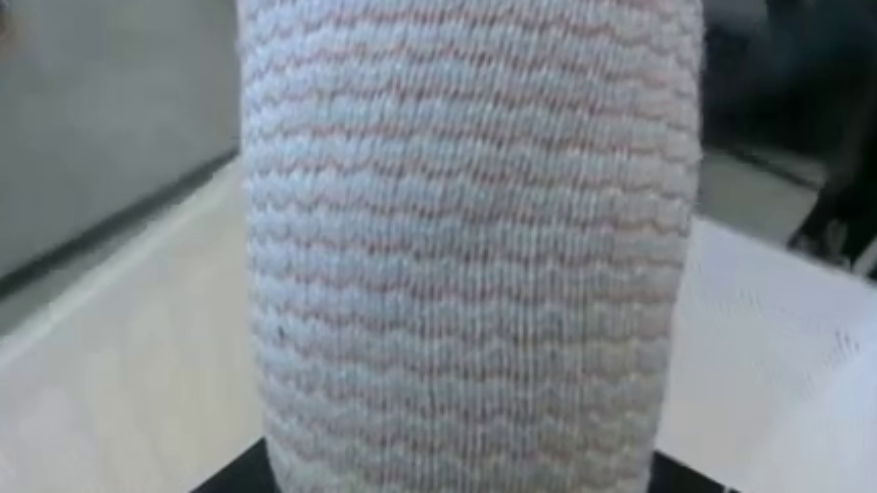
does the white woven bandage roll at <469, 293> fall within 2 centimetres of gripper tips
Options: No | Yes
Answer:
No
